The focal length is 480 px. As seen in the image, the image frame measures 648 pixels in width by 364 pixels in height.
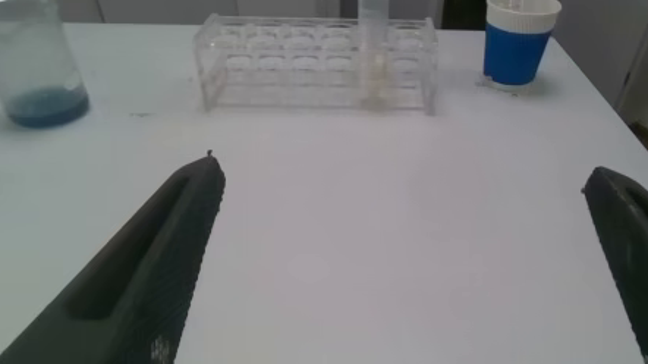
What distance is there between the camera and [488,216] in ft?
1.185

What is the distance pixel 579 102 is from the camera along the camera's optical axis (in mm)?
504

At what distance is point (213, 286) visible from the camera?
1.048ft

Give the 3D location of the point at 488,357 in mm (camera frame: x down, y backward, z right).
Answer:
(102, -267, 96)

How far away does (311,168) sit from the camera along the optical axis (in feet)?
1.381

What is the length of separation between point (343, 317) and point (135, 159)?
25.4 centimetres

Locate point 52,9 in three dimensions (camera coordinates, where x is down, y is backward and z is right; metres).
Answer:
(-0.155, -0.456, -0.245)

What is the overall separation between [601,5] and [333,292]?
5.036 ft

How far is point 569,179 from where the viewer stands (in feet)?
1.295

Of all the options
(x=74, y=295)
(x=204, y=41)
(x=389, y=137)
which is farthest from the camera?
(x=204, y=41)

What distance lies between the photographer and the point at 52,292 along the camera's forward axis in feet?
1.055

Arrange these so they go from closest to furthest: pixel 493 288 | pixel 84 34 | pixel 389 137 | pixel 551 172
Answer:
pixel 493 288
pixel 551 172
pixel 389 137
pixel 84 34

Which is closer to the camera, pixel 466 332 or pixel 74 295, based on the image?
pixel 74 295

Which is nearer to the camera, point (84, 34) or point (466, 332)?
point (466, 332)

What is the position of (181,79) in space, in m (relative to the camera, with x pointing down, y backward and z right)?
(-0.116, -0.565, -0.162)

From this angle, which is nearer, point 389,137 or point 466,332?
point 466,332

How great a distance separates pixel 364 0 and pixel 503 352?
0.335 m

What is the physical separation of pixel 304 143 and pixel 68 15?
4.310ft

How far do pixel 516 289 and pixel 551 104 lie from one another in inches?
10.89

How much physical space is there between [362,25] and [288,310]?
0.960 ft

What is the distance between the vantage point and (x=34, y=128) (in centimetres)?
48.7

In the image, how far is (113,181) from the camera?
16.37 inches

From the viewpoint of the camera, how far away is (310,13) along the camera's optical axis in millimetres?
1167
